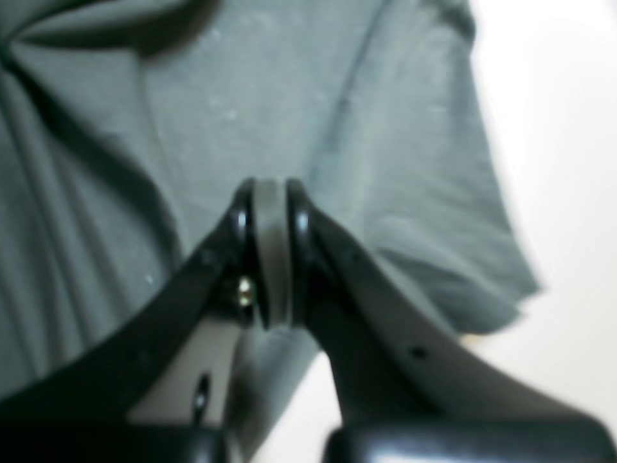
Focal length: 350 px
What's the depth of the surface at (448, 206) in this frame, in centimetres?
22.3
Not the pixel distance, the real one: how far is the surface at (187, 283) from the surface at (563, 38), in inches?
13.3
